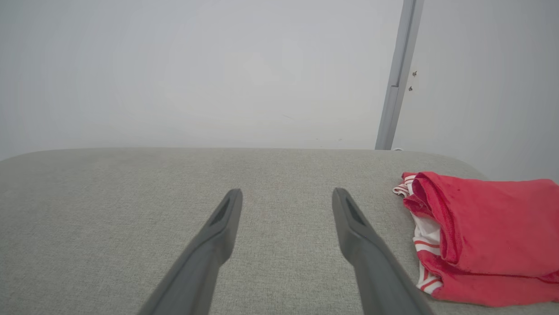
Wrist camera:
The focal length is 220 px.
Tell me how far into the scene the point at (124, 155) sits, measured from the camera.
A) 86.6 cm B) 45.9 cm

B

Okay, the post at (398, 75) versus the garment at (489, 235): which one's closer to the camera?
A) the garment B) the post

A

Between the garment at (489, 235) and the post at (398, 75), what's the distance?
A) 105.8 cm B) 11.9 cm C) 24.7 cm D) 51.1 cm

D

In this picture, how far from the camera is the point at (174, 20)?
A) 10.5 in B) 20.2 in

B

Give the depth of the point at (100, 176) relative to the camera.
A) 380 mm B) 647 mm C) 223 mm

A

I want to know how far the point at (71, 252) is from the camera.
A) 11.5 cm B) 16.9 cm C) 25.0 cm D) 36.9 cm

C

